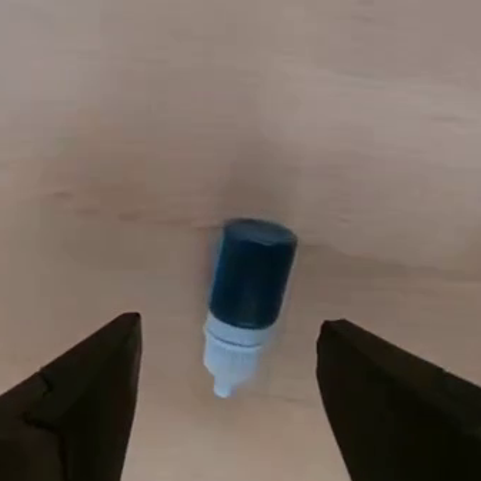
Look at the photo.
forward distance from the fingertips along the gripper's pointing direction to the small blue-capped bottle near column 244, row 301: 1.2 centimetres.
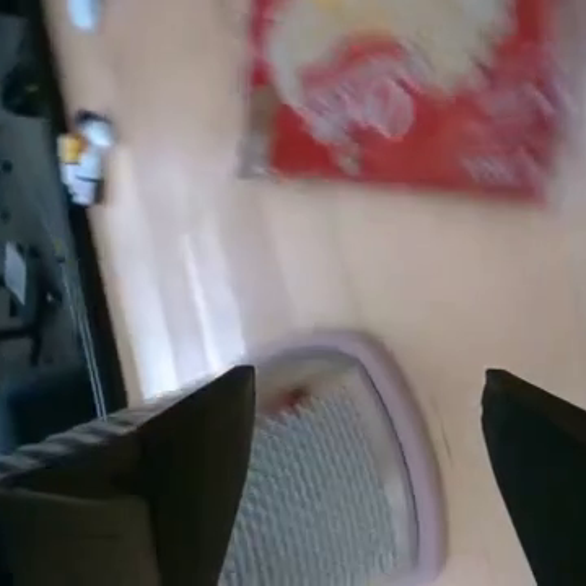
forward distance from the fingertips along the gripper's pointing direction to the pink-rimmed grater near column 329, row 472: 5.6 centimetres.
